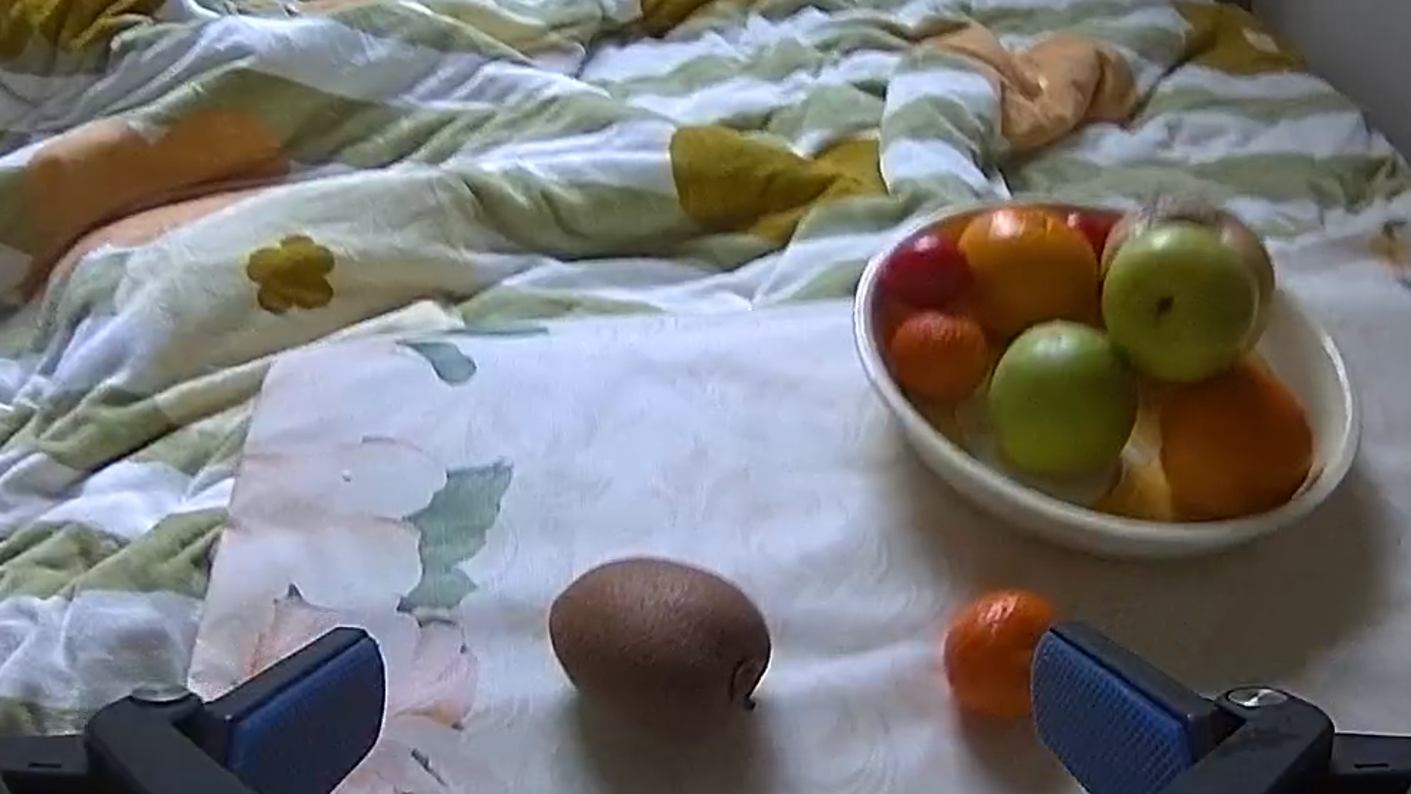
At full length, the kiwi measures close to 61 mm.
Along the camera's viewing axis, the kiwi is 278 mm out.
